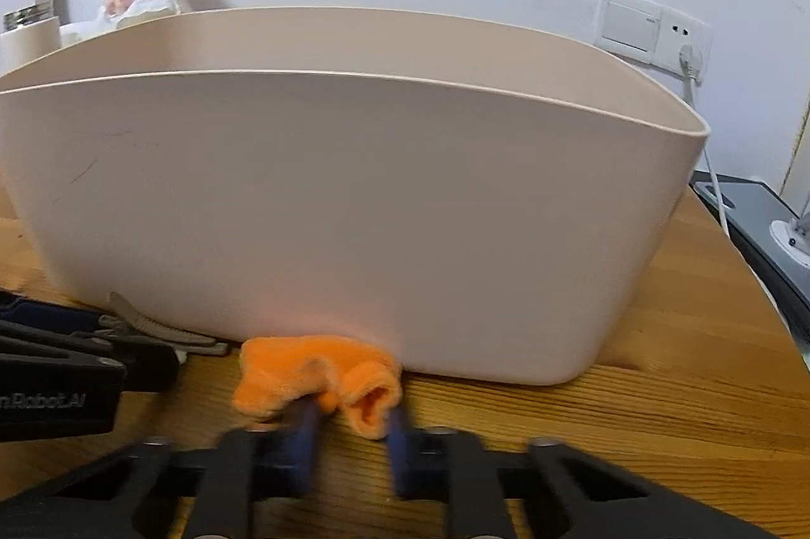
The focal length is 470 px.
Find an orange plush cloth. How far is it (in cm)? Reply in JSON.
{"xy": [356, 378], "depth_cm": 14.3}
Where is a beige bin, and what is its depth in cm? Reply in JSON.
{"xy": [451, 193], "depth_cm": 11.7}
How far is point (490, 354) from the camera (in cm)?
16.1
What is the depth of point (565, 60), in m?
0.24
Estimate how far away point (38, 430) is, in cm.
8.9
